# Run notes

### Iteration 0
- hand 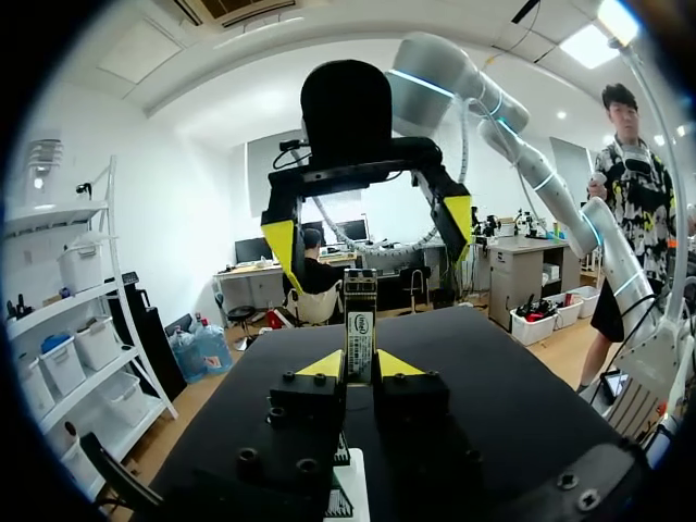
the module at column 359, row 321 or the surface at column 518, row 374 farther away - The surface at column 518, row 374
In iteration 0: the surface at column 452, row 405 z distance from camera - 30.1 cm
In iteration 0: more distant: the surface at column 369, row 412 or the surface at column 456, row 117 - The surface at column 456, row 117

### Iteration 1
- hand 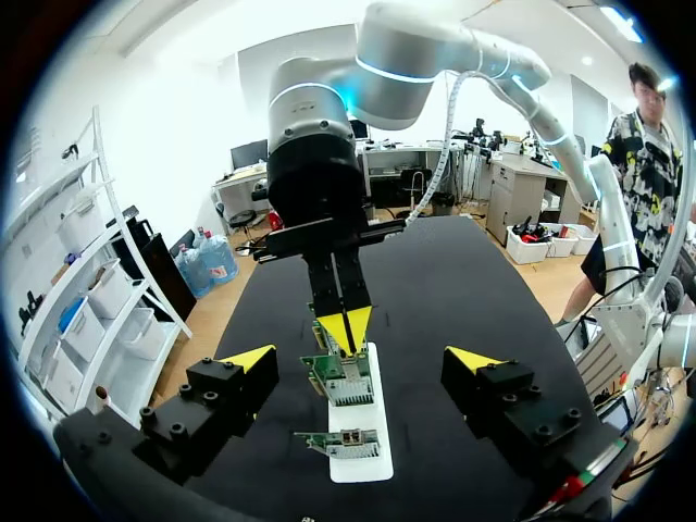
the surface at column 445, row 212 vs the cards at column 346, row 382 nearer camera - The cards at column 346, row 382
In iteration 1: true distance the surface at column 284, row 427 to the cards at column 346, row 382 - 15.3 cm

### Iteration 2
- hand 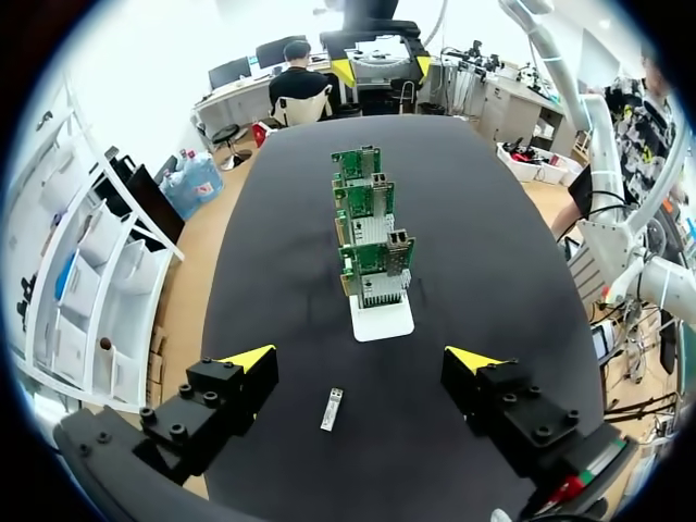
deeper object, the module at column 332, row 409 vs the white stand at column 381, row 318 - The white stand
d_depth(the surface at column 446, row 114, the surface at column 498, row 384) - 211.4 cm
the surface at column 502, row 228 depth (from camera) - 37.4 cm
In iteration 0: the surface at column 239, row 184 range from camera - 296.5 cm

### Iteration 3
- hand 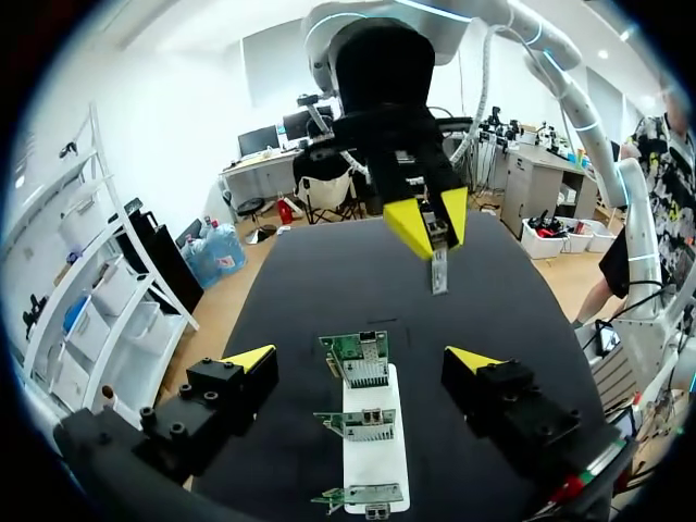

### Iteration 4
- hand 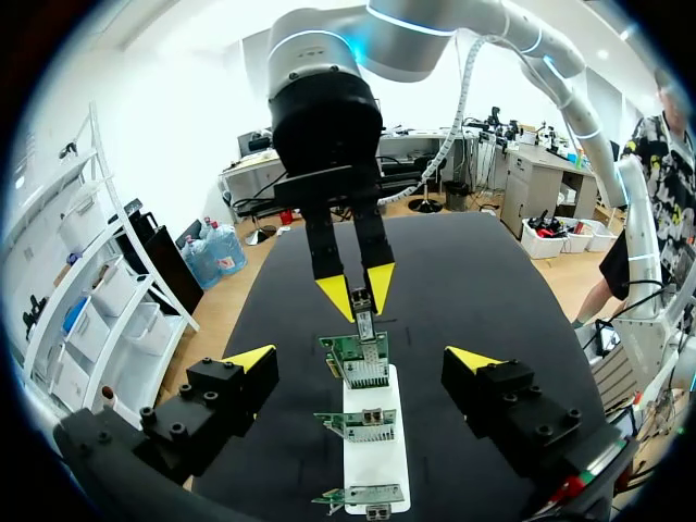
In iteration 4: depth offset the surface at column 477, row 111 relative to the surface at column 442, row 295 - 169.1 cm
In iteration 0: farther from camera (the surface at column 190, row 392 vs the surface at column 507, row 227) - The surface at column 507, row 227

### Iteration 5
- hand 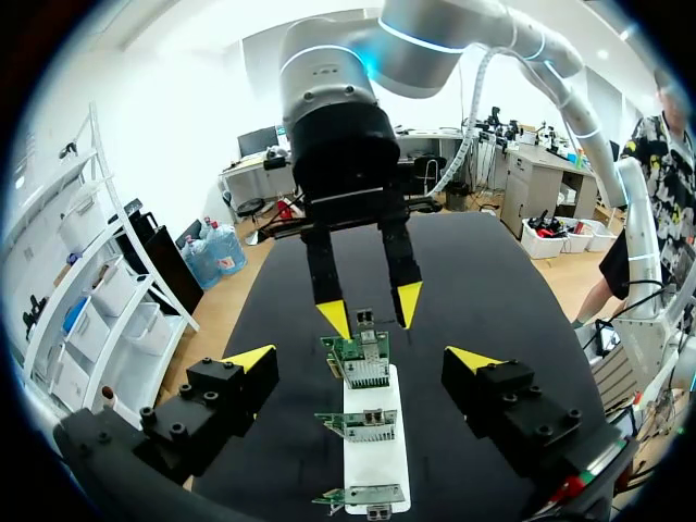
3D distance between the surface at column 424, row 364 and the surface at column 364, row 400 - 10.7 cm
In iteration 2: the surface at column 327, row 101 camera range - 150.4 cm
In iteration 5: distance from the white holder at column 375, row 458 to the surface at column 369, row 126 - 34.0 cm
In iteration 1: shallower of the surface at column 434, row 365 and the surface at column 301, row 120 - The surface at column 301, row 120
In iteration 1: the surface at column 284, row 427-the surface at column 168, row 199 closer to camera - The surface at column 284, row 427
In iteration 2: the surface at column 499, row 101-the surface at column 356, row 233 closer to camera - The surface at column 356, row 233
